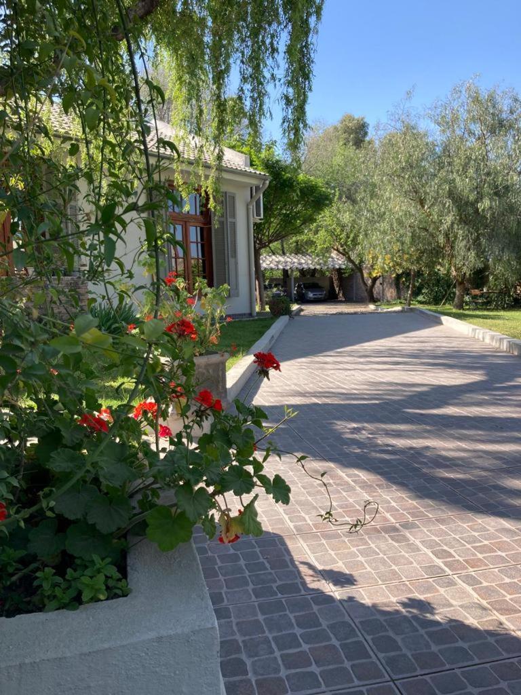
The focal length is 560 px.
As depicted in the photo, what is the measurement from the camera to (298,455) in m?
4.59

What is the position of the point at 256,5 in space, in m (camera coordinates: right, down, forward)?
(-0.04, -3.53, 5.77)

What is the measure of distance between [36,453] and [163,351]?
2.16 ft

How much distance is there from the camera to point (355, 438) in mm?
5113

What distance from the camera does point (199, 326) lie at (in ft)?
15.9

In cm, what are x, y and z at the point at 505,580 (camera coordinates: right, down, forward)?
(119, 113, 270)

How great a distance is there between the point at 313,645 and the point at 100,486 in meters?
1.07

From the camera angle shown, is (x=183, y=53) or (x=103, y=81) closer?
(x=103, y=81)

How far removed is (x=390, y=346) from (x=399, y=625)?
386 inches

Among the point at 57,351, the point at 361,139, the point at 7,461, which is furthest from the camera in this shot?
the point at 361,139

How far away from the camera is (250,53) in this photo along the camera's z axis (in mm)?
6055

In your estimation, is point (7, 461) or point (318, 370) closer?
point (7, 461)

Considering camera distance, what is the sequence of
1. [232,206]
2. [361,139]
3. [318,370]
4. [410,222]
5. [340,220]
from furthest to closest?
[361,139] → [340,220] → [410,222] → [232,206] → [318,370]

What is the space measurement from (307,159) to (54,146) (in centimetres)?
4089

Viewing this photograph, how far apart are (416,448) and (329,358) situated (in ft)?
18.0

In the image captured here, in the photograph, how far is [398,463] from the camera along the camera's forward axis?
4410 millimetres

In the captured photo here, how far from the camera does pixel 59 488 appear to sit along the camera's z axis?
197 centimetres

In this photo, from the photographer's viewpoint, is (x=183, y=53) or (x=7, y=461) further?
(x=183, y=53)

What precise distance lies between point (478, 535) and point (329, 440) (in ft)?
6.57

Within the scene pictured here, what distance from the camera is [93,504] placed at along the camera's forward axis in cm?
185

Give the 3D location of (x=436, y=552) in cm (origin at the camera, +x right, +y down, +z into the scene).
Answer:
(94, 110, 299)

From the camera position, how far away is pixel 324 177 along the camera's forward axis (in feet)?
110

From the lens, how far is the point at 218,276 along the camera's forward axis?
15461 mm
